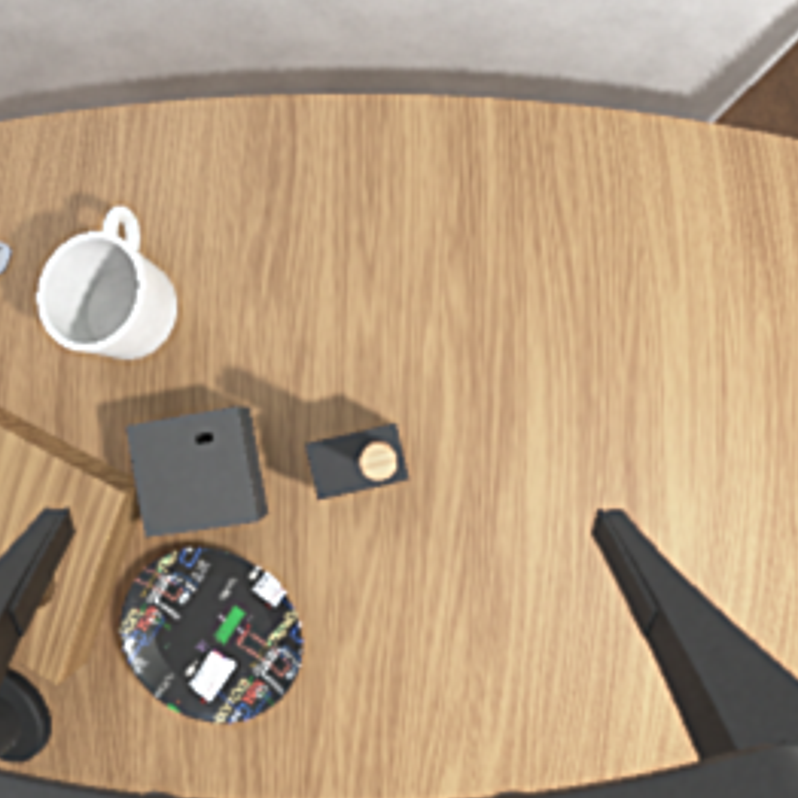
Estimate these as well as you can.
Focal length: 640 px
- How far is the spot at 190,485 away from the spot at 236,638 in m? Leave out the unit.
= 0.128
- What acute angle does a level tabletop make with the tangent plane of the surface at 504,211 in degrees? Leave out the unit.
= 0
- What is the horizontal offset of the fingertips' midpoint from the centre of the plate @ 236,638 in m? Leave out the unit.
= 0.182
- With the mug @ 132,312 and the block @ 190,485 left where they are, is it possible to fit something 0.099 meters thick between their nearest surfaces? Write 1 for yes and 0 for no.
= 0
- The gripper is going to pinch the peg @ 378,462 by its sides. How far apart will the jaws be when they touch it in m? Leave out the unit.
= 0.019
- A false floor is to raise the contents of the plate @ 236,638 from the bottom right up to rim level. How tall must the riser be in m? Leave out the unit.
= 0.011
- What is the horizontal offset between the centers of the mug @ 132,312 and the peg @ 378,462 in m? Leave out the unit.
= 0.218
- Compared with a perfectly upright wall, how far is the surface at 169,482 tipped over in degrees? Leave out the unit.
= 90
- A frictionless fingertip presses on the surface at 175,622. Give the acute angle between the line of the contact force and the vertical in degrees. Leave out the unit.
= 0
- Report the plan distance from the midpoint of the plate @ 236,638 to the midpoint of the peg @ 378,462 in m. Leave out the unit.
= 0.188
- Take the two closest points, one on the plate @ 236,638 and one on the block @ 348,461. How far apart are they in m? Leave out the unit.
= 0.070
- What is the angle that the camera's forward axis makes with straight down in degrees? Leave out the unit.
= 3
